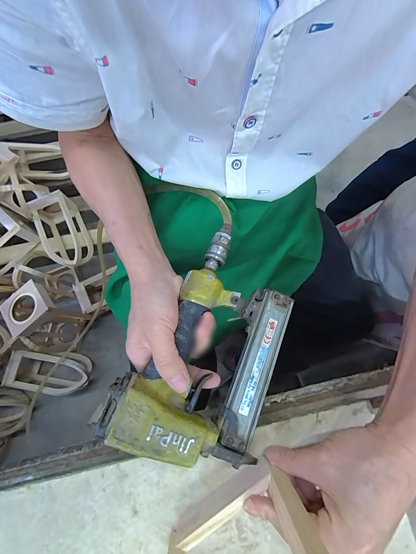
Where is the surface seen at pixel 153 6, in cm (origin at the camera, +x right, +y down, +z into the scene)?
(-3.4, -16.9, 14.3)

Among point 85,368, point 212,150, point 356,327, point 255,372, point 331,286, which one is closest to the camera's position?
point 255,372

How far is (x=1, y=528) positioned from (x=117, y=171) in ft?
1.25

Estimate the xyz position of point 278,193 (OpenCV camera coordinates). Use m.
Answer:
(0.093, -0.110, 0.302)

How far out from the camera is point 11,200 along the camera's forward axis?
85.2cm

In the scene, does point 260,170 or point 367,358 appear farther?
point 367,358

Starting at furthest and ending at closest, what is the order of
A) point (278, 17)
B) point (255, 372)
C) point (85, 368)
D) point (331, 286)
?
point (85, 368) > point (331, 286) > point (255, 372) > point (278, 17)

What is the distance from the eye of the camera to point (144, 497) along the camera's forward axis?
225 millimetres

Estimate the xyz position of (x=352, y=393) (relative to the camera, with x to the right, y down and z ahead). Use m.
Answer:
(0.169, 0.137, 0.267)

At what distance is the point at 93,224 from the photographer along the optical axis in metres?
1.03

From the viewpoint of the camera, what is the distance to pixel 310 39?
15.6cm

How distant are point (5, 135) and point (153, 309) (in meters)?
1.27

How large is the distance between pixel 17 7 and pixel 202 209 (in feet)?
0.71

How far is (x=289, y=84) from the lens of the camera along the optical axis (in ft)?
0.60

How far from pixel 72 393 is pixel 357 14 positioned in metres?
1.08

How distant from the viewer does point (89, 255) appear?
2.821 ft

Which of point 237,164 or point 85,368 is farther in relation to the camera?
point 85,368

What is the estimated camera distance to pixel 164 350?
19.9 cm

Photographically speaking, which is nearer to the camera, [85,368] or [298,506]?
[298,506]

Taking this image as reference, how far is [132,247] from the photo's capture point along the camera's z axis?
0.771ft

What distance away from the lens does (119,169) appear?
0.894ft

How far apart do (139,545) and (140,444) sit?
0.402ft

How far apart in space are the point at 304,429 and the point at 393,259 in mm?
327
